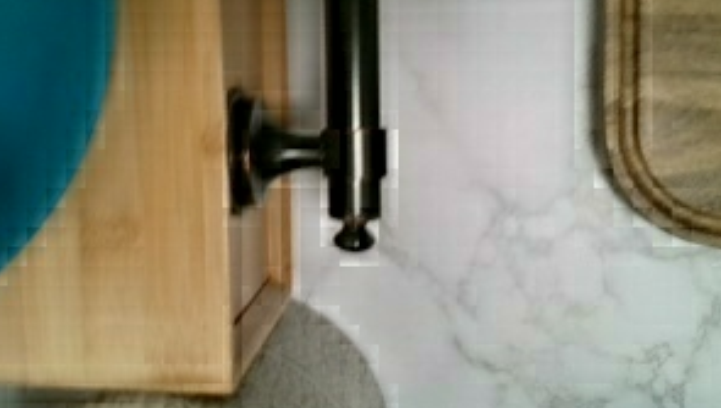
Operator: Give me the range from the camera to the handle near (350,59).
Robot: 27.9 centimetres.
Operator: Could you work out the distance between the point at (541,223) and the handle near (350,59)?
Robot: 14.7 centimetres.
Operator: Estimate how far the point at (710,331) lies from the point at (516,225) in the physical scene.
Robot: 10.4 centimetres.
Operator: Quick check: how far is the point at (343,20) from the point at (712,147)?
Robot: 18.3 centimetres.
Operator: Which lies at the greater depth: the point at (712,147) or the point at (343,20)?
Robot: The point at (712,147).
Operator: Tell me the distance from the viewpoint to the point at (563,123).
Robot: 36.5 centimetres.
